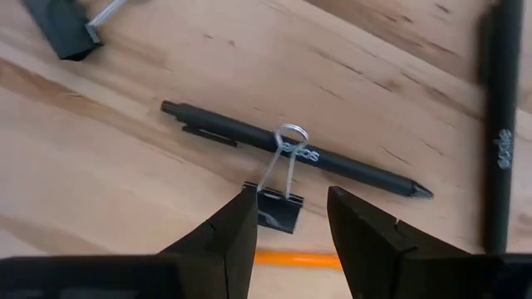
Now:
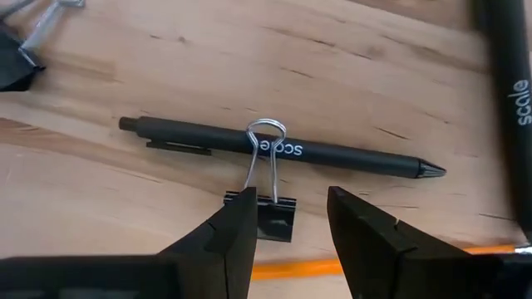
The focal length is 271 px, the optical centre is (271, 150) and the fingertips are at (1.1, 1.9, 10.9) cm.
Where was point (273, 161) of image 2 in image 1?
[292, 162]
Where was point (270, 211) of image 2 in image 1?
[281, 205]
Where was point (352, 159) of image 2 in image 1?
[358, 172]
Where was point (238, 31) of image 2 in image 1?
[281, 44]
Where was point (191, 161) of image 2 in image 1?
[218, 150]
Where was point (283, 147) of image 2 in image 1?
[302, 151]
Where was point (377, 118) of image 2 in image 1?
[385, 140]
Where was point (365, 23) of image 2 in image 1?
[390, 60]
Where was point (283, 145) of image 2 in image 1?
[303, 150]
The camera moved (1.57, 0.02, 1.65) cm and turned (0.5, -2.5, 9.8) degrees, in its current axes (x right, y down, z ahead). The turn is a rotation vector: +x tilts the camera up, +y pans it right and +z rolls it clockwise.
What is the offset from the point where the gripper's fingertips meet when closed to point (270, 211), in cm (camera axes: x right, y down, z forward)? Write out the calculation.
Same point in image 1: (281, 205)
Lens distortion: small
With the camera's turn undone = (281, 205) rotated by (-0.5, 2.5, -9.8) degrees = (302, 204)
Parallax in x = 302 - 270 = 32 px
Pixels from centre = 302 - 271 = 31 px
Depth = (focal length × move right - pixels from centre × move ahead) / parallax = (271 × 1.57 - 31 × 1.65) / 32 = (425.47 - 51.15) / 32 = 374.32 / 32 = 11.7 cm
Right of the camera = (x - centre x) × depth / focal length = (270 - 271) × 11.7 / 271 = 0.0 cm
Down from the camera = (y - centre y) × depth / focal length = (211 - 150) × 11.7 / 271 = 2.6 cm
From the fingertips = (right, down, depth) - fingertips = (0.0, 2.6, 11.7) - (1.1, 1.9, 10.9) = (-1.1, 0.7, 0.8) cm
Is that point where the fingertips would close? maybe
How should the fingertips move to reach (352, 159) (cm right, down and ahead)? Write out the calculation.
Same point in image 1: (358, 172)
Lens distortion: small
With the camera's turn undone = (358, 172) rotated by (-0.5, 2.5, -9.8) degrees = (374, 158)
Parallax in x = 374 - 352 = 22 px
Pixels from centre = 374 - 271 = 103 px
Depth = (focal length × move right - pixels from centre × move ahead) / parallax = (271 × 1.57 - 103 × 1.65) / 22 = (425.47 - 169.95) / 22 = 255.52 / 22 = 11.6 cm
Right of the camera = (x - centre x) × depth / focal length = (352 - 271) × 11.6 / 271 = 3.5 cm
Down from the camera = (y - centre y) × depth / focal length = (159 - 150) × 11.6 / 271 = 0.4 cm
From the fingertips = (right, down, depth) - fingertips = (3.5, 0.4, 11.6) - (1.1, 1.9, 10.9) = (2.4, -1.5, 0.7) cm
Is that point where the fingertips would close? maybe
